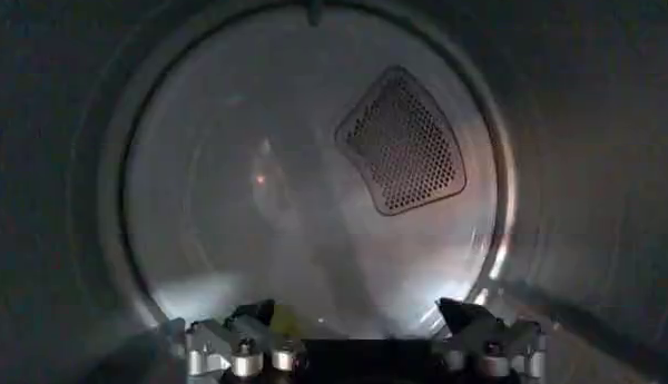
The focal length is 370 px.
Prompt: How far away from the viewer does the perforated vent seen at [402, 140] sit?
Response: 0.627 m

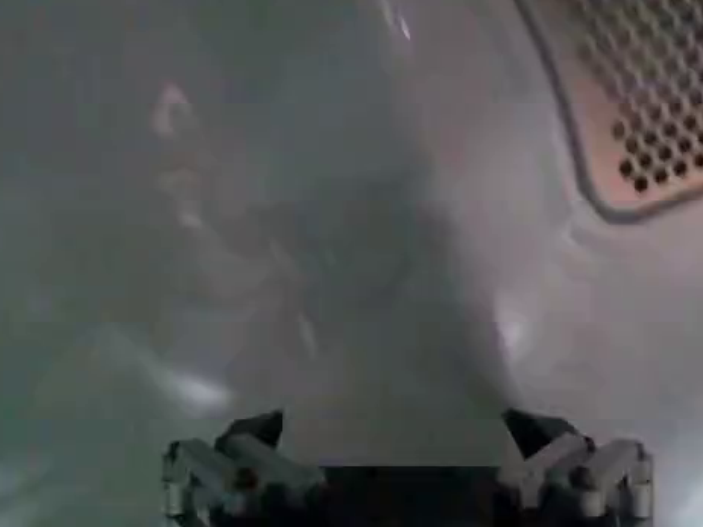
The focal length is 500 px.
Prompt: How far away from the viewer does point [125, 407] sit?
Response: 0.200 m

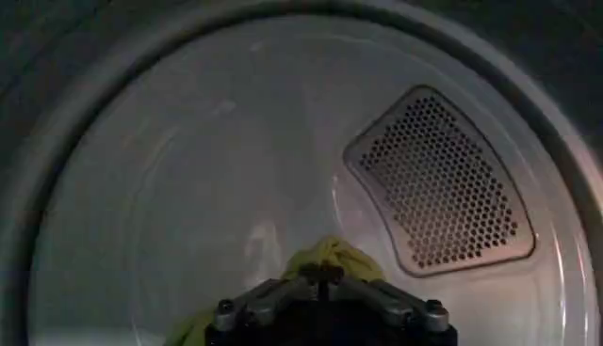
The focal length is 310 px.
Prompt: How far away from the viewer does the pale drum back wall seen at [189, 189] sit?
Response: 0.382 m

